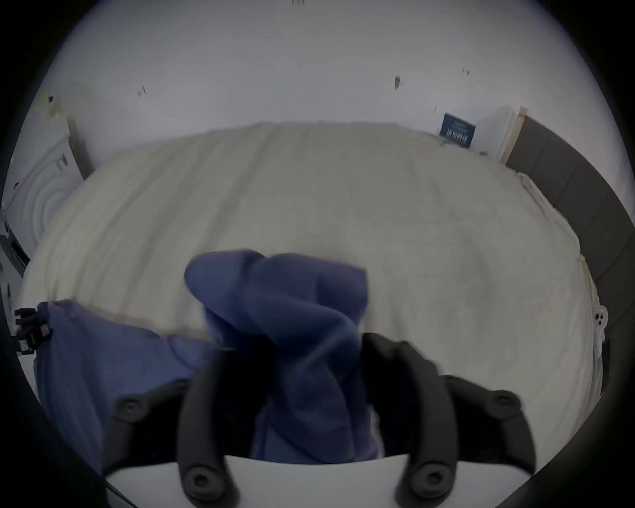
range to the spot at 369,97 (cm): 47.4
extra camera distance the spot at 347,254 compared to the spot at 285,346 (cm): 5.8
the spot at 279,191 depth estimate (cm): 21.0
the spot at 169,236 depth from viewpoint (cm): 15.9
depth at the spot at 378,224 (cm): 18.2
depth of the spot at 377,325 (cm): 11.9
